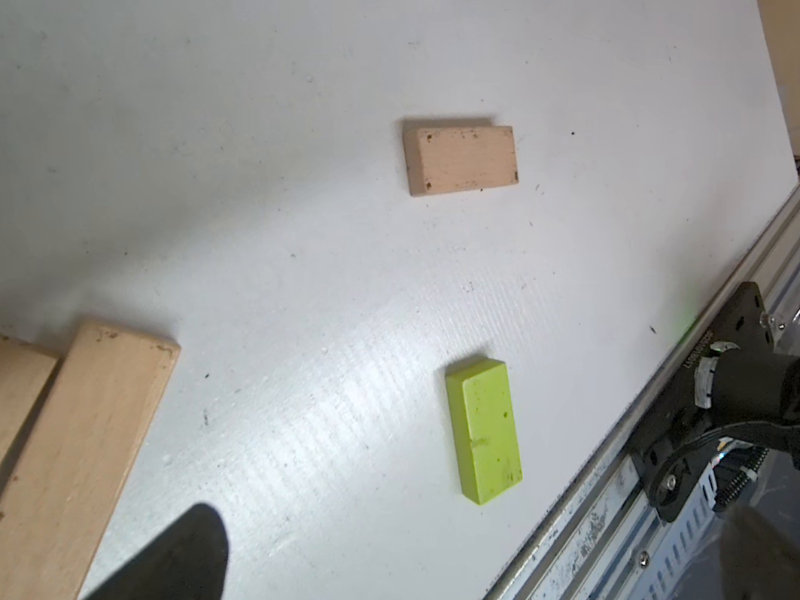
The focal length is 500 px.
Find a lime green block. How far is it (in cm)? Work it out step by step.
Position in the image: (479, 390)
Opposite edges: (474, 363), (494, 497)
Size in pixels = sqrt((494 - 474)**2 + (497 - 363)**2) = 135 px
Physical size ~ 6.3 cm
Depth = focal length * physical size / size in pixels = 500 * 6.3 / 135 = 23.3 cm
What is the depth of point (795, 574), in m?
0.074
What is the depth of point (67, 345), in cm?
16.3
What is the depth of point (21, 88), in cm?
15.7
